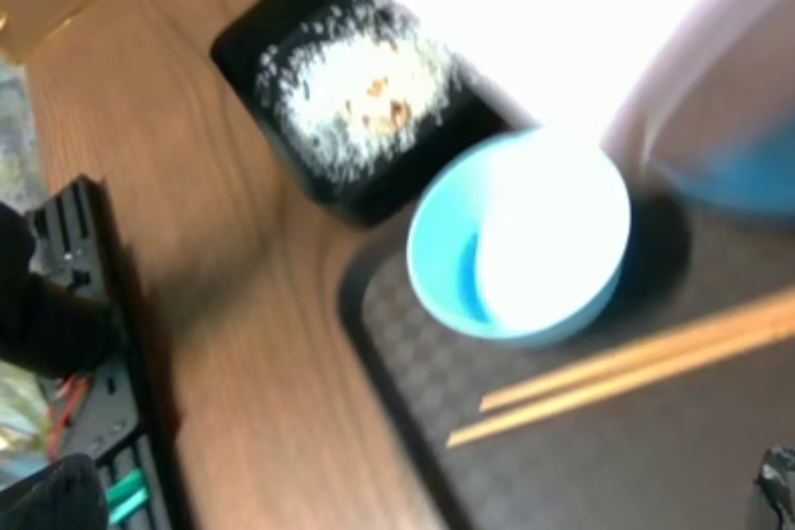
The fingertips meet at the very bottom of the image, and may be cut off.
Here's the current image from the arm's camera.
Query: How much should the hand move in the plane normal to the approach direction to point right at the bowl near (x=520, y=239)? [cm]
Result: Right: 6.0 centimetres, down: 7.4 centimetres.
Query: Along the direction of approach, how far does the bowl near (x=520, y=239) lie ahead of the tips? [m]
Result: 0.289 metres.
